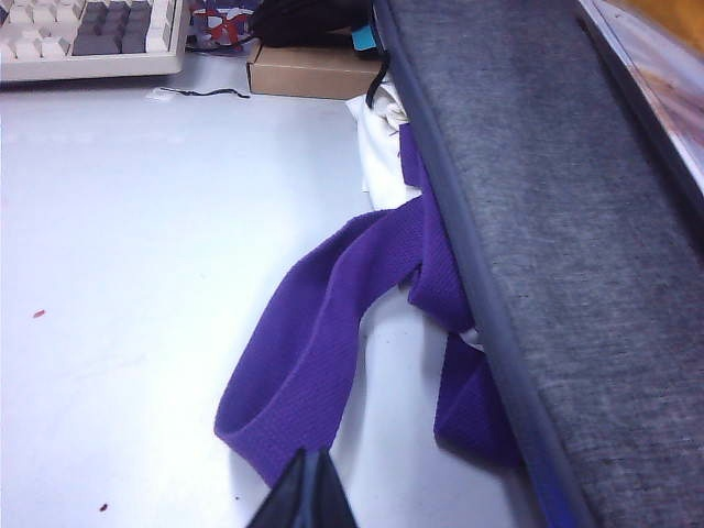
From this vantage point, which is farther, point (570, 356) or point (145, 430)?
point (145, 430)

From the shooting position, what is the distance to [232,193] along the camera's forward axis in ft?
1.150

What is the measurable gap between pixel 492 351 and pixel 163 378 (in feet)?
0.511

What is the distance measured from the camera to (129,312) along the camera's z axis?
0.267 meters

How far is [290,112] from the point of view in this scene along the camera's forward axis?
1.448 ft

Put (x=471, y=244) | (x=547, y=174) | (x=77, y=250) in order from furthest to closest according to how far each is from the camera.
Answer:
(x=77, y=250) > (x=547, y=174) > (x=471, y=244)

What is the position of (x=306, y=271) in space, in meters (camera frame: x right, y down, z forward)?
(-0.029, 0.005, 0.275)

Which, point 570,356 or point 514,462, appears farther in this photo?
point 514,462

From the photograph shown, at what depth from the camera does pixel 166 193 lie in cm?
34.6

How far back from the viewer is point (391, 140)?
0.317 meters

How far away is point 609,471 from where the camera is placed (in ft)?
0.430

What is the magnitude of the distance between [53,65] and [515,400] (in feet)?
1.450

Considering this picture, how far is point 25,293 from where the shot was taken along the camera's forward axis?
0.272m

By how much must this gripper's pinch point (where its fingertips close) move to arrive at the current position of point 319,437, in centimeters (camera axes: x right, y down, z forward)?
(-0.6, 3.1, 10.1)

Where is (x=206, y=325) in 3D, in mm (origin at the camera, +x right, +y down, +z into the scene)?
(-80, 33, 265)

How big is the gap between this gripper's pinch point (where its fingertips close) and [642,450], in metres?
0.096

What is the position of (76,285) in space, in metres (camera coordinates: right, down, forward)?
(-0.156, 0.013, 0.279)

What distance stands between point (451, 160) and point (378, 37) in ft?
0.497

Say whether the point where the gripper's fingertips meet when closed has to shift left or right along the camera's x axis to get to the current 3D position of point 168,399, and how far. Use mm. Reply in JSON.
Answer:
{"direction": "left", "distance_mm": 79}

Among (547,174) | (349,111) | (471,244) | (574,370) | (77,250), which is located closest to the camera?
(574,370)

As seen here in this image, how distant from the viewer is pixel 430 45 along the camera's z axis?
0.301 metres

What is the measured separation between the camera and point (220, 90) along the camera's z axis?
464 millimetres

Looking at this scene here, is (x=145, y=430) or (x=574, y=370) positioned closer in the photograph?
(x=574, y=370)

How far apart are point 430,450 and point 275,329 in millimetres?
95

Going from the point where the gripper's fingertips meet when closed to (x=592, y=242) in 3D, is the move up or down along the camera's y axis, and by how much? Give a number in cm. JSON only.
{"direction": "up", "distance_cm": 4.5}

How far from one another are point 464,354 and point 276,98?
31.9 cm

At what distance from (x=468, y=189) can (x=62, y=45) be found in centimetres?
38.7
